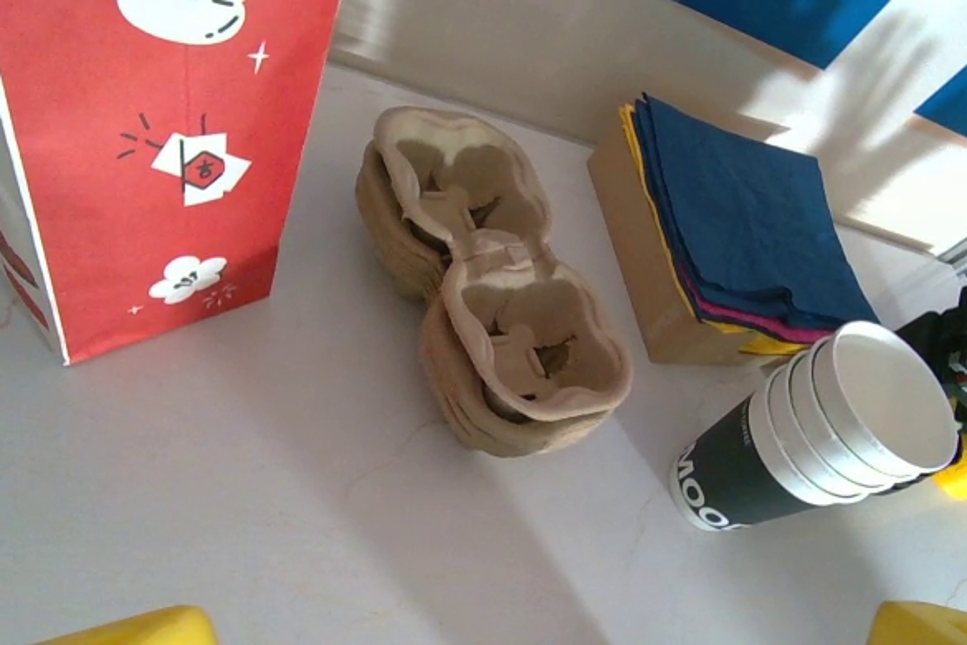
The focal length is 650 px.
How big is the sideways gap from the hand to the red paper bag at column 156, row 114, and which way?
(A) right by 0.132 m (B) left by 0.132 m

B

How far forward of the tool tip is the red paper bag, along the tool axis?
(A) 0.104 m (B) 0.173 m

B

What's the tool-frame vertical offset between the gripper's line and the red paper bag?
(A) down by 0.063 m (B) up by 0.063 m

B

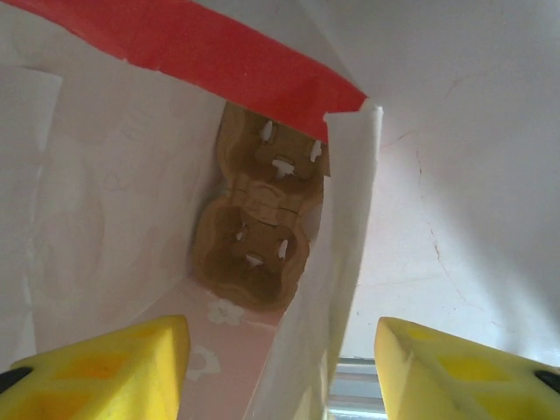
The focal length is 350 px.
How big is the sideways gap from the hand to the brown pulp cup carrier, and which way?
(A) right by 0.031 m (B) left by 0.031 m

B

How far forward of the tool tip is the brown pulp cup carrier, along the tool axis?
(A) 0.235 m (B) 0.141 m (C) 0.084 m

A

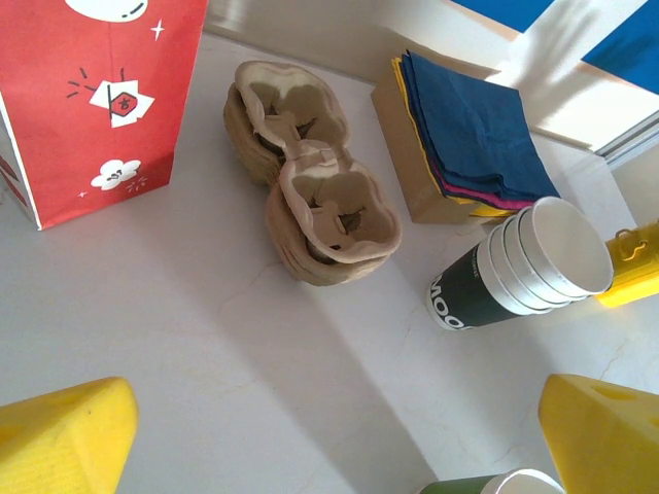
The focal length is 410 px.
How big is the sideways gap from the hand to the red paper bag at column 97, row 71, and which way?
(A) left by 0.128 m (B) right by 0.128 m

A

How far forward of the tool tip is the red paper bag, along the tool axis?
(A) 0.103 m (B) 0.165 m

B

